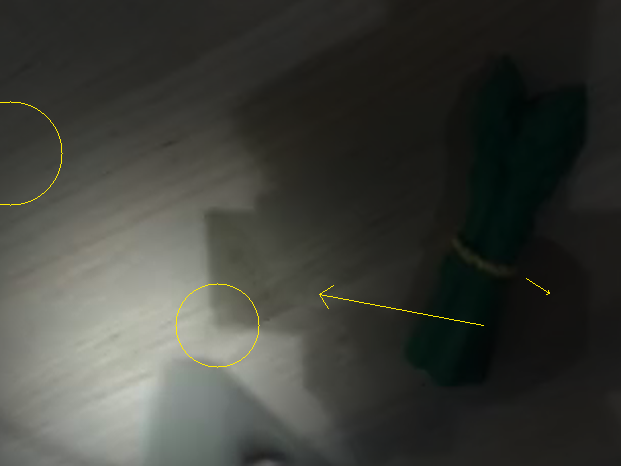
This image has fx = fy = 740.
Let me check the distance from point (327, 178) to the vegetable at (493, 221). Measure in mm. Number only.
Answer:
52
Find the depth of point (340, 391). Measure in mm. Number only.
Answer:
253
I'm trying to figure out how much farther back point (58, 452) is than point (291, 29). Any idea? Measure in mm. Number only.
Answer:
48
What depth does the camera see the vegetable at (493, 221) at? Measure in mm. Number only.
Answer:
209
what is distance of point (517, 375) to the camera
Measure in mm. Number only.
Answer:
250
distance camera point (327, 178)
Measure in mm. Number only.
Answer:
228
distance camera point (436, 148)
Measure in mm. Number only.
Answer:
225
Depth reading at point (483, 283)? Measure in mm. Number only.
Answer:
213
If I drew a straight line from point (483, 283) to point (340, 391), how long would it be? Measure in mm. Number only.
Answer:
69
